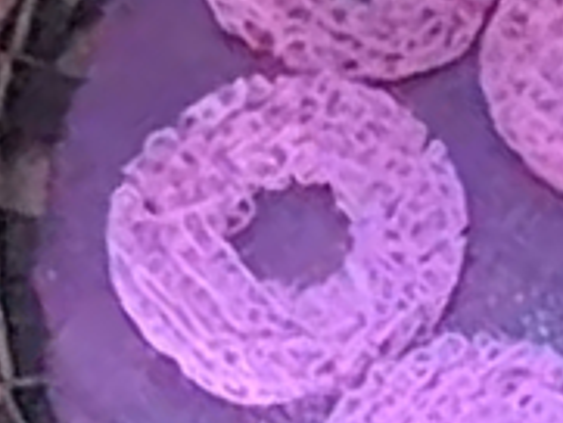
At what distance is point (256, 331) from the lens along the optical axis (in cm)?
39.6

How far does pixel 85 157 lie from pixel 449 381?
108mm

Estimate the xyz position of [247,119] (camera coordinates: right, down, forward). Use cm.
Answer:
(-0.8, -2.2, 42.5)

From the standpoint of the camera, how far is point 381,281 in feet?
1.311

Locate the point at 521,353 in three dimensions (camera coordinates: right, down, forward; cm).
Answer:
(5.4, 3.2, 38.8)

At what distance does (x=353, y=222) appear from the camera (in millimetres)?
409

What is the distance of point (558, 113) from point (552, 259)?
3.9 cm

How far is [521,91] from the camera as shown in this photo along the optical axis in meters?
0.420

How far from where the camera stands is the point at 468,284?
1.304ft

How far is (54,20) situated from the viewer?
17.70 inches

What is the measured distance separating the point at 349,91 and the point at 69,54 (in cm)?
7.3

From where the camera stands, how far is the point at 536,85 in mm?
420

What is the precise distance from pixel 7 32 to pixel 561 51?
5.45 inches

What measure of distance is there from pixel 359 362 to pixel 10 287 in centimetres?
8.4

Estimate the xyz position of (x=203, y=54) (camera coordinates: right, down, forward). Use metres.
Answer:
(-0.019, -0.039, 0.439)

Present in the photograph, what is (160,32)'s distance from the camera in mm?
445

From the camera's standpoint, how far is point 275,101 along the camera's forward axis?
0.427m

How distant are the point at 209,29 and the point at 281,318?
8.6 centimetres
